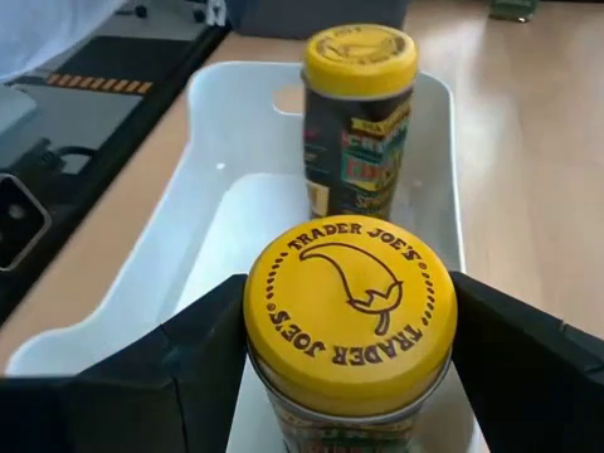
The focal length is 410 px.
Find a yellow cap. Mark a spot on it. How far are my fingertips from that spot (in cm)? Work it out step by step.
Where the fingertips would meet: pixel (339, 295), depth ≈ 10.9 cm
Yellow cap: pixel (350, 297), depth ≈ 8.9 cm
Ahead = object depth - fingertip depth = 8.9 - 10.9 = -2.0 cm
Right of the fingertips ≈ 0.0 cm
Down from the fingertips ≈ -0.3 cm
Straight-line distance = √(ahead² + right² + down²) = √((-2.0)² + 0.0² + (-0.3)²) = 2.0 cm
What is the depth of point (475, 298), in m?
0.087
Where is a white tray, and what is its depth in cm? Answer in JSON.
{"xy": [233, 201], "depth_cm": 27.0}
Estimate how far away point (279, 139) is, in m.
0.264
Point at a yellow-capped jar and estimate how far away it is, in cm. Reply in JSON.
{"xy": [359, 76], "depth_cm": 16.3}
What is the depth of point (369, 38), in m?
0.177
